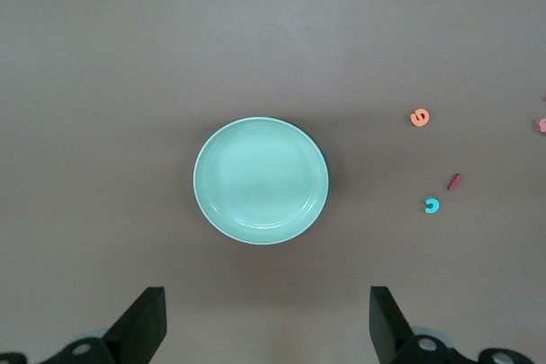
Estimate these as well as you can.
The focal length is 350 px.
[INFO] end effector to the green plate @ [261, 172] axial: 367 millimeters.
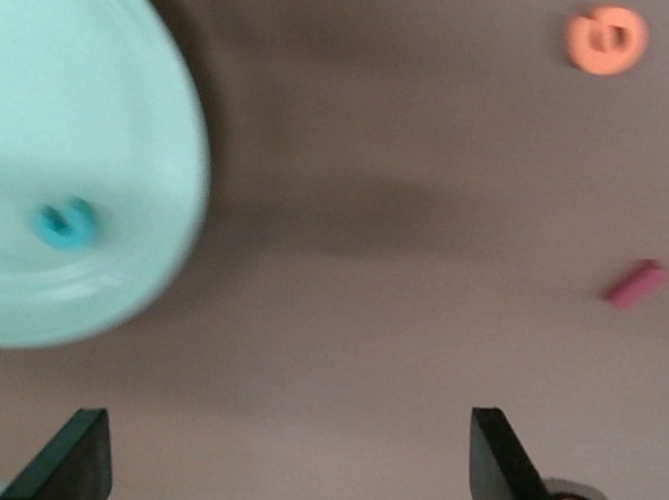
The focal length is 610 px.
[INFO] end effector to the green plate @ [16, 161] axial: 94 millimeters.
